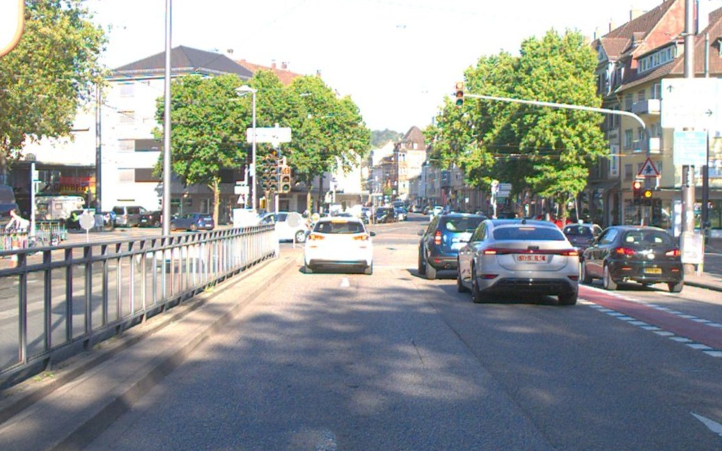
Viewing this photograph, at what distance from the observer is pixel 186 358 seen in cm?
1187

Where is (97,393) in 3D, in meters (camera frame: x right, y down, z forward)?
(-2.02, 1.23, 8.64)

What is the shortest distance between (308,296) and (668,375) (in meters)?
10.6

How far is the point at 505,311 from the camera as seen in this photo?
1833 centimetres

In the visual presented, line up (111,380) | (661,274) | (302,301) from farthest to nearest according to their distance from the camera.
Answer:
(661,274), (302,301), (111,380)

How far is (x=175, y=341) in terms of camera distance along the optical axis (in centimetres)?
1231

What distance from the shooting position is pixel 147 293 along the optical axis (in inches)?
532

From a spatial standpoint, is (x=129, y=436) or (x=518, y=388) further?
(x=518, y=388)

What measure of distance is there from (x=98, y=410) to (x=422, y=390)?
3209 millimetres

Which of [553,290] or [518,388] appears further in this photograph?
[553,290]

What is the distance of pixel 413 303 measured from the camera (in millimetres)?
19611

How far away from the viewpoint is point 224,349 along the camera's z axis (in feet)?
41.9

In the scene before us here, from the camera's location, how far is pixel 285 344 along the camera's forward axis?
43.7 ft

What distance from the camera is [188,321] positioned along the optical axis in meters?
14.5

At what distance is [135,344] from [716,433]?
242 inches

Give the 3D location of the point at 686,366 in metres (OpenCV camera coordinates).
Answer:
(3.48, 1.43, 11.99)

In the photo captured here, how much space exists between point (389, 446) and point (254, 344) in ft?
19.1

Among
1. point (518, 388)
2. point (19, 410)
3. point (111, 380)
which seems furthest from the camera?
point (518, 388)

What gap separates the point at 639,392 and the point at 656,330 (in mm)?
5796

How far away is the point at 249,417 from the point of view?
8.47 m

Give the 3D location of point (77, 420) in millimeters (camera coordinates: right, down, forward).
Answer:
(-1924, 1259, 7653)

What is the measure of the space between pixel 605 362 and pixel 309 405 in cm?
431

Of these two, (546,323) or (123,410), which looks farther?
(546,323)
